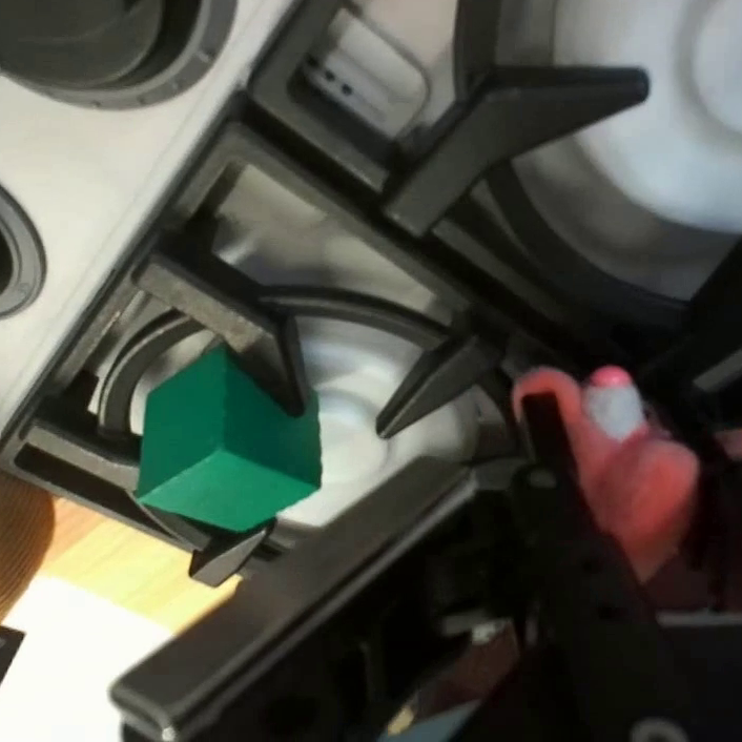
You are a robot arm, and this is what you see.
Planning a pinch grasp on the green block: how wide is it? No need to be exact.
0.04m
Along the viewing direction, how far away is the green block? No need to be exact.
0.17m
Checking: how far is the stove at pixel (678,183) from my camera right now? No need to be exact.
0.15m
